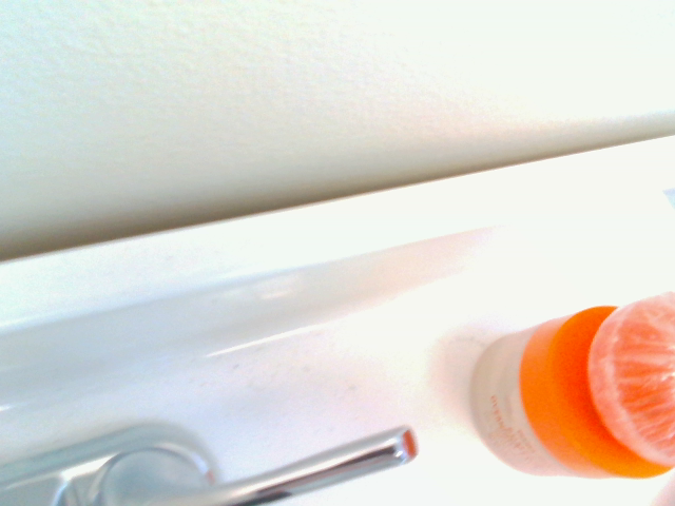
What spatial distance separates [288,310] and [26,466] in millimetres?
101

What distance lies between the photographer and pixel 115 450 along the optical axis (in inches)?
8.60

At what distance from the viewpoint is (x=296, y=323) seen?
249 millimetres

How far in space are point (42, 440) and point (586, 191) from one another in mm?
205

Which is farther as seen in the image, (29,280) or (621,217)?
(621,217)

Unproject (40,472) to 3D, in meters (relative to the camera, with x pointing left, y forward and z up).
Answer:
(0.097, 0.209, -0.073)

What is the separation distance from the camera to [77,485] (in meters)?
0.208

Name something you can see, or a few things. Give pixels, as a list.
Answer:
- orange bottle (580, 406)

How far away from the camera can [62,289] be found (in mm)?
170

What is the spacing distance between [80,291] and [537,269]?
197 millimetres

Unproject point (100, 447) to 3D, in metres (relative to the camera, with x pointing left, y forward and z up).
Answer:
(0.080, 0.218, -0.068)

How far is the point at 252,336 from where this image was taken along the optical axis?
0.798 feet

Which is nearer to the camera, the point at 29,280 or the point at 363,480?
the point at 29,280

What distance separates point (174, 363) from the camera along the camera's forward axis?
233 millimetres

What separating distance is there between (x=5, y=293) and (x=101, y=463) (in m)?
0.078

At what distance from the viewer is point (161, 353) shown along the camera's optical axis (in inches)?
9.06

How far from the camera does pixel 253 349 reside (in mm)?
244

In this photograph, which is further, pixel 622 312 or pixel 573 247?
pixel 573 247
